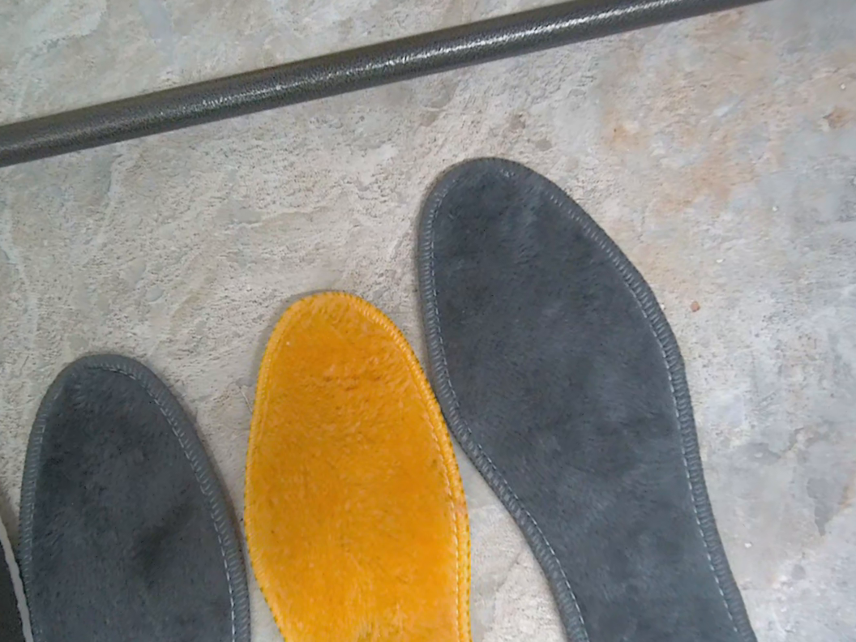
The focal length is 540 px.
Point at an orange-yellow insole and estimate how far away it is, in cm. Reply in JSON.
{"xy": [354, 498], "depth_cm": 19.8}
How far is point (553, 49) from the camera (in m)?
0.216
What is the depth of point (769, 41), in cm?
21.2
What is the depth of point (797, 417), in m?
0.199
